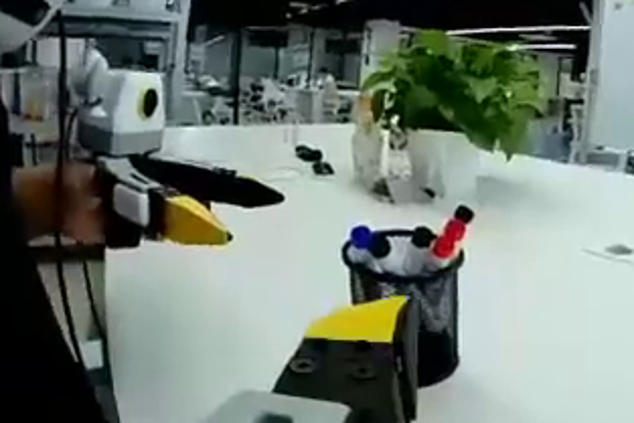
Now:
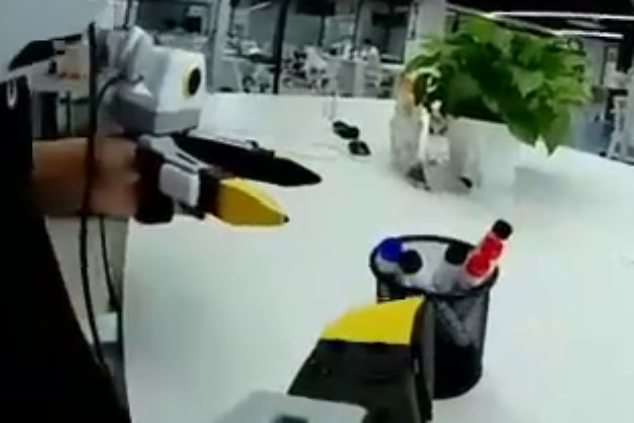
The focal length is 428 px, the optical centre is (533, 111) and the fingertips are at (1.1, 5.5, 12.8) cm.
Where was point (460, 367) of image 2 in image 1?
[438, 355]
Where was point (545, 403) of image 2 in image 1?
[525, 387]
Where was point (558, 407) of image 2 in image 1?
[538, 390]
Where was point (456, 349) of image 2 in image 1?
[432, 336]
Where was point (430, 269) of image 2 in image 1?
[399, 254]
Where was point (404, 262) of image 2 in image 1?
[373, 246]
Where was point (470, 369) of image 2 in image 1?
[448, 356]
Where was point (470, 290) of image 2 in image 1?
[438, 271]
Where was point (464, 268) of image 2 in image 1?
[431, 250]
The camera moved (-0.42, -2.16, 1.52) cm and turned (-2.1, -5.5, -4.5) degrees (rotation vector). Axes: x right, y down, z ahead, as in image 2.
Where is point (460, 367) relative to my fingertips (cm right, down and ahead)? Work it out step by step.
Match in image 1: (438, 355)
Lens distortion: too large to triangulate
Depth ≈ 26.2 cm
Right of the camera ≈ -5.2 cm
Down from the camera ≈ 18.2 cm
From the fingertips = (right, down, depth) - fingertips = (-5.2, 18.2, 26.2) - (1.1, 5.5, 12.8) = (-6.3, 12.7, 13.4) cm
Between the fingers? no
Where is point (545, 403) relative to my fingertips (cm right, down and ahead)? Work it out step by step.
Match in image 1: (525, 387)
Lens distortion: too large to triangulate
Depth ≈ 26.7 cm
Right of the camera ≈ 0.9 cm
Down from the camera ≈ 22.0 cm
From the fingertips = (right, down, depth) - fingertips = (0.9, 22.0, 26.7) - (1.1, 5.5, 12.8) = (-0.2, 16.5, 13.9) cm
Between the fingers? no
